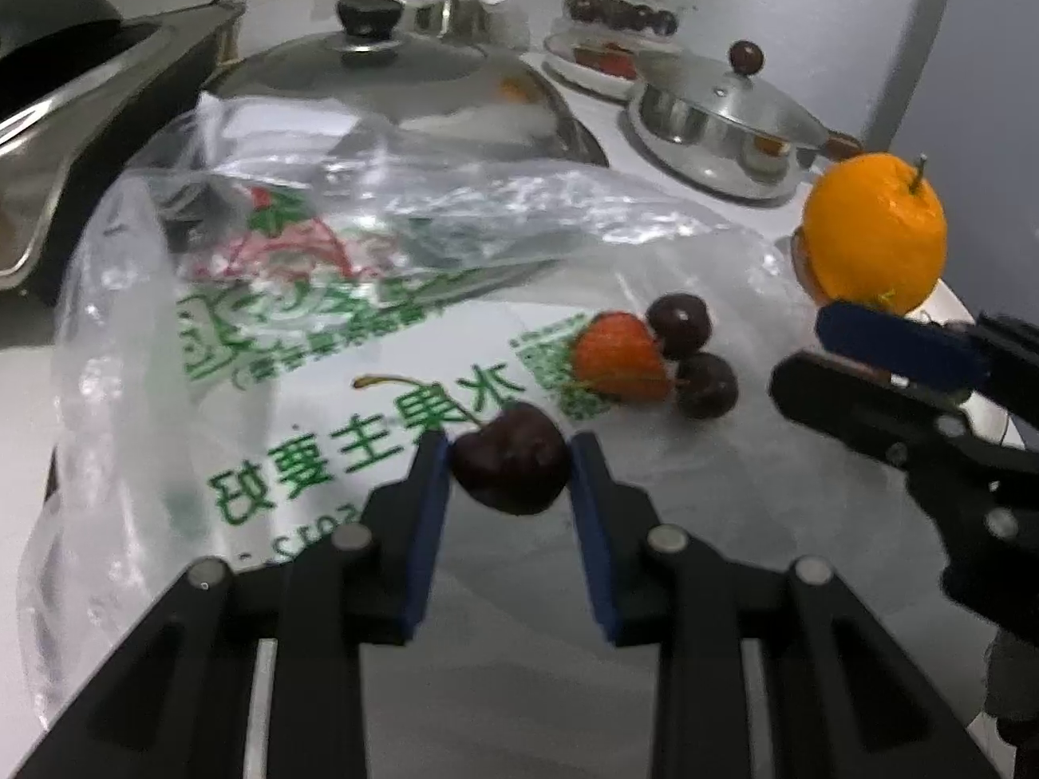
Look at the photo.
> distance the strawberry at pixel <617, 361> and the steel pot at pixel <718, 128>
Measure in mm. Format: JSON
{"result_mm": 206}
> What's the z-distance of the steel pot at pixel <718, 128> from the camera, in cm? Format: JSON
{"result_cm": 28.3}
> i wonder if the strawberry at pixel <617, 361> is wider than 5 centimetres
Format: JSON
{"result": false}
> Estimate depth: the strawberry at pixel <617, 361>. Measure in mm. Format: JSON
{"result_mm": 175}
